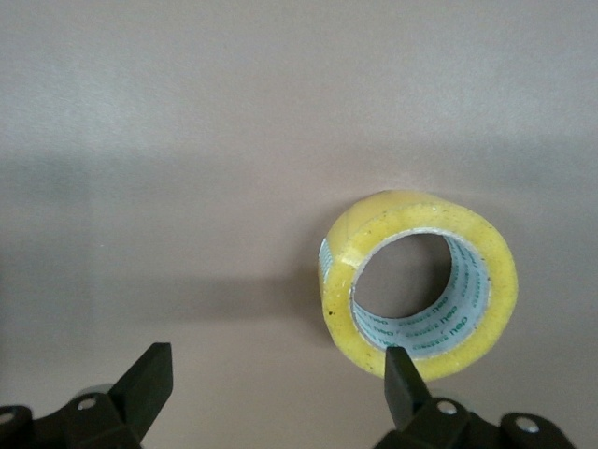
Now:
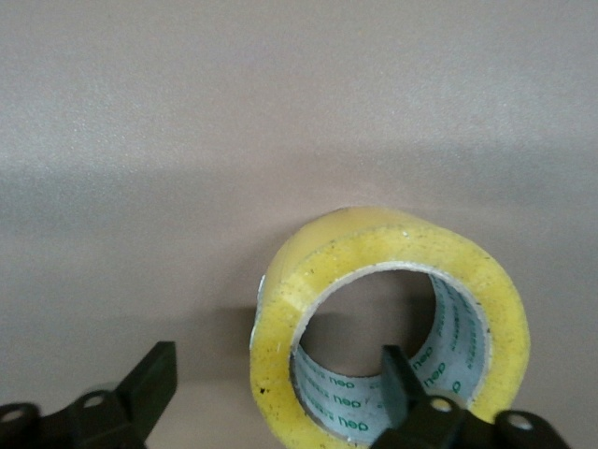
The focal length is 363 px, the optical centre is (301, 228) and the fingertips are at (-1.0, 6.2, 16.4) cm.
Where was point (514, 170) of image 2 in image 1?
[517, 166]
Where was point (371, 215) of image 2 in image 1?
[408, 196]
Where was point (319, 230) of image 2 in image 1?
[370, 205]
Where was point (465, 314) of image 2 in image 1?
[473, 269]
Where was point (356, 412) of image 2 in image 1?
[390, 338]
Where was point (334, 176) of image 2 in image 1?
[381, 166]
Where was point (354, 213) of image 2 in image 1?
[395, 194]
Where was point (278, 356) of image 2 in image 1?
[342, 290]
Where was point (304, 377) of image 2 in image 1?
[355, 310]
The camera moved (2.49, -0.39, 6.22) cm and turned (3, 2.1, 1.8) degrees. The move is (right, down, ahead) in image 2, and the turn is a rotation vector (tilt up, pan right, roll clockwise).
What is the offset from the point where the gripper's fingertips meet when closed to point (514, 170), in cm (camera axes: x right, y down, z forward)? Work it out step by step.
Match in image 1: (517, 166)
Lens distortion: small
Without the rotation = (517, 166) rotated by (-3, -2.1, -1.8) degrees = (496, 180)
Disparity in x = 496 - 514 = -18 px
Pixels from centre = 496 - 301 = 195 px
Depth = (focal length × move right - pixels from centre × move ahead) / disparity = (363 × 2.49 - 195 × 6.22) / (-18) = (903.87 - 1212.9) / (-18) = -309.03 / (-18) = 17.2 cm
Right of the camera = (x - centre x) × depth / focal length = (514 - 301) × 17.2 / 363 = 10.1 cm
Down from the camera = (y - centre y) × depth / focal length = (170 - 228) × 17.2 / 363 = -2.7 cm
From the fingertips = (right, down, depth) - fingertips = (10.1, -2.7, 17.2) - (-1.0, 6.2, 16.4) = (11.1, -8.9, 0.8) cm
Would closing now pinch that exact spot? no
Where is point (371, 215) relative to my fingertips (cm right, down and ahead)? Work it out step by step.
Match in image 1: (408, 196)
Lens distortion: small
Without the rotation = (408, 196) rotated by (-3, -2.1, -1.8) degrees = (393, 212)
Disparity in x = 393 - 371 = 22 px
Pixels from centre = 393 - 301 = 92 px
Depth = (focal length × move right - pixels from centre × move ahead) / disparity = (363 × 2.49 - 92 × 6.22) / 22 = (903.87 - 572.24) / 22 = 331.63 / 22 = 15.1 cm
Right of the camera = (x - centre x) × depth / focal length = (371 - 301) × 15.1 / 363 = 2.9 cm
Down from the camera = (y - centre y) × depth / focal length = (215 - 228) × 15.1 / 363 = -0.5 cm
From the fingertips = (right, down, depth) - fingertips = (2.9, -0.5, 15.1) - (-1.0, 6.2, 16.4) = (3.9, -6.7, -1.3) cm
Would closing now pinch that exact spot? no
